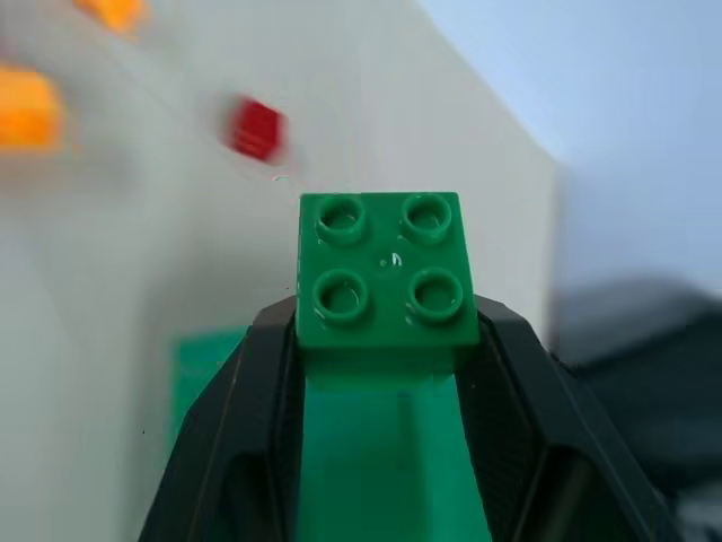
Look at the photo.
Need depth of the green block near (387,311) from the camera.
0.076 m
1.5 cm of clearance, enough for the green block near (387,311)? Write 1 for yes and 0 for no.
0
